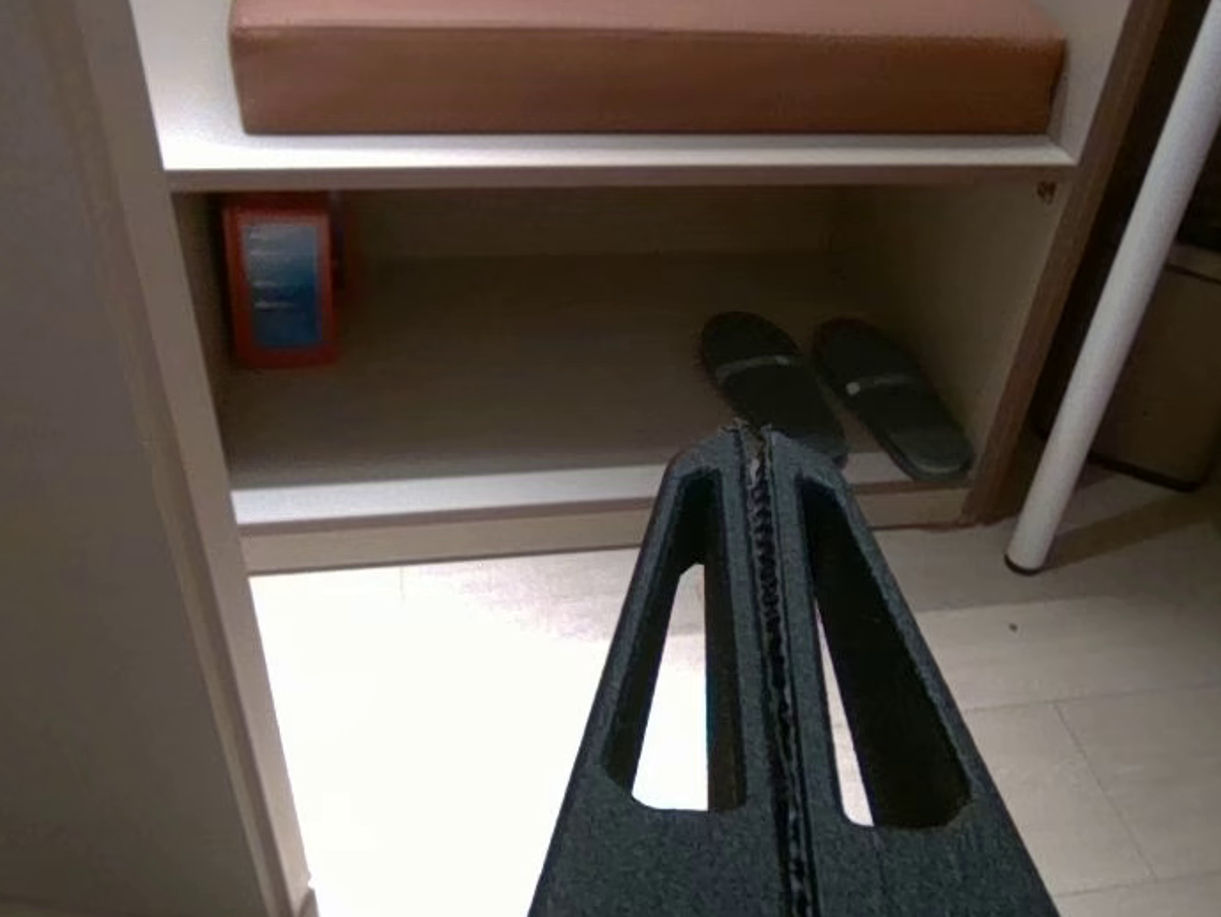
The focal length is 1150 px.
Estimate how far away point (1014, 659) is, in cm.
112.9
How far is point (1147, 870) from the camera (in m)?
0.96
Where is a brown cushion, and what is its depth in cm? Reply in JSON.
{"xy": [448, 7], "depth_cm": 89.9}
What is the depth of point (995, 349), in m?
1.18
